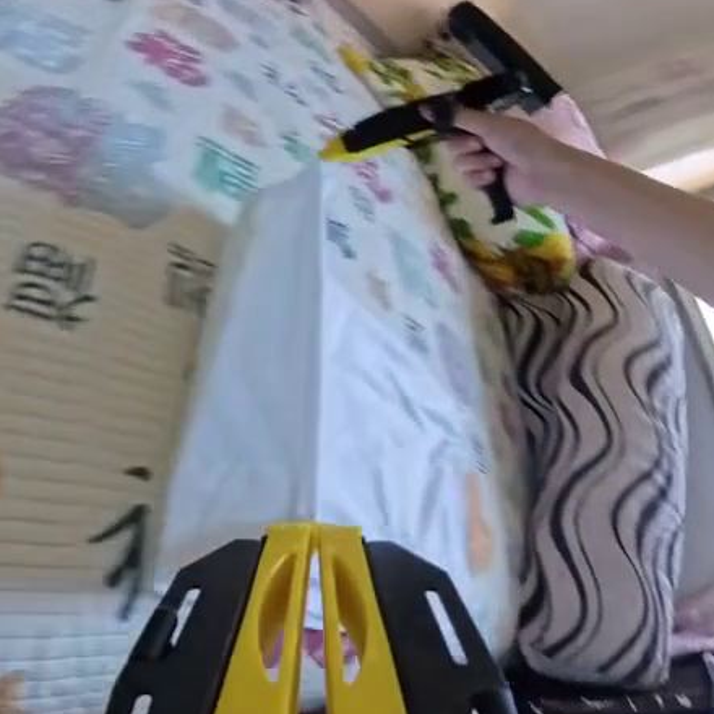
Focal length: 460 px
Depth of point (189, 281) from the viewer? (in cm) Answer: 41.4
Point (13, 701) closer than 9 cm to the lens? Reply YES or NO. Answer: NO
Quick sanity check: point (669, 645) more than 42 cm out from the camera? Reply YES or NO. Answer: YES
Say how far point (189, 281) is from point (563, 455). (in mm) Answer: 834
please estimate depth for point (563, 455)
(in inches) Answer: 36.5
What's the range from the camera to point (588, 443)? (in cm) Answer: 90.3
